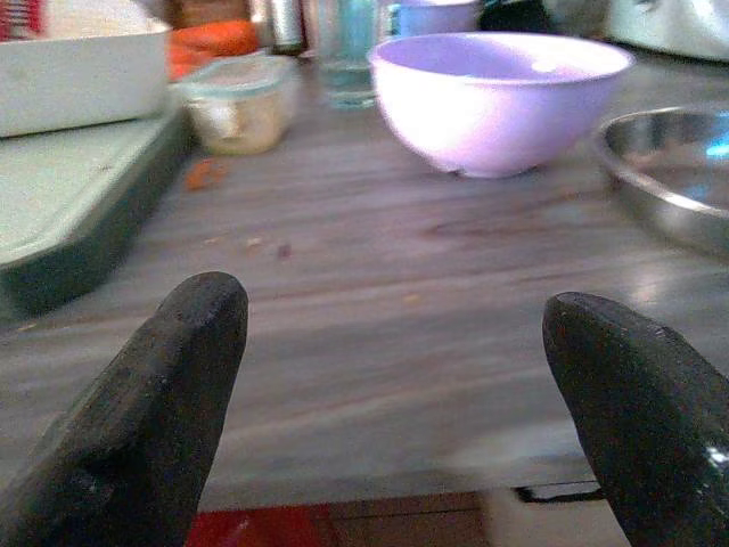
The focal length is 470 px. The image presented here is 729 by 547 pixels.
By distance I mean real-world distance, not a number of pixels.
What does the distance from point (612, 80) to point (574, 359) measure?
0.19m

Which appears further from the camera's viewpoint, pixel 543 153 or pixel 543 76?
pixel 543 76

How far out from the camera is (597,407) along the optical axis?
0.08m

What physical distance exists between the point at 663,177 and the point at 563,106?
3.67 inches

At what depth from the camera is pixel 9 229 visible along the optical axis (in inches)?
7.84

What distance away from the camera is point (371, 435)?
147 millimetres

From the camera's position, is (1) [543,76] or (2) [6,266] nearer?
(2) [6,266]

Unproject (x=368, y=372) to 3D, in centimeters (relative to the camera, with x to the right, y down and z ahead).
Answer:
(0.0, 3.6, 16.8)

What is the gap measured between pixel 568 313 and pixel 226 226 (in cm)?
20.1

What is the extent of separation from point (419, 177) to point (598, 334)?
223 millimetres

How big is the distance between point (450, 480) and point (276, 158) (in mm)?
253

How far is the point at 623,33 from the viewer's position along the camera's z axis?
2.014 feet

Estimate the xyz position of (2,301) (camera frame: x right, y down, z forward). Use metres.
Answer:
(-0.140, 0.011, 0.177)

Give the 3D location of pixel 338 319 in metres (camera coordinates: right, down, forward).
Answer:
(-0.012, 0.019, 0.191)

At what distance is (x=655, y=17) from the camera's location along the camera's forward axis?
1.793 feet

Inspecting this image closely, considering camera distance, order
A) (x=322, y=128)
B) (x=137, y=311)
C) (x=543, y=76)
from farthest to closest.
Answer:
(x=322, y=128), (x=543, y=76), (x=137, y=311)

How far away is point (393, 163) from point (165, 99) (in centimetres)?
15.6

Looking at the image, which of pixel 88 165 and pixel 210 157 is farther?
pixel 210 157

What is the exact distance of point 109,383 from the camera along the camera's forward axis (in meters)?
0.06

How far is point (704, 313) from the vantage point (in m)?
0.19

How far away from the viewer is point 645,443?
69 millimetres

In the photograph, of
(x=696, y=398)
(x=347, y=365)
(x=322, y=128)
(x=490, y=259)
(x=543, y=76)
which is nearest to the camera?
(x=696, y=398)

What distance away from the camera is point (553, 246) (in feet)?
0.76
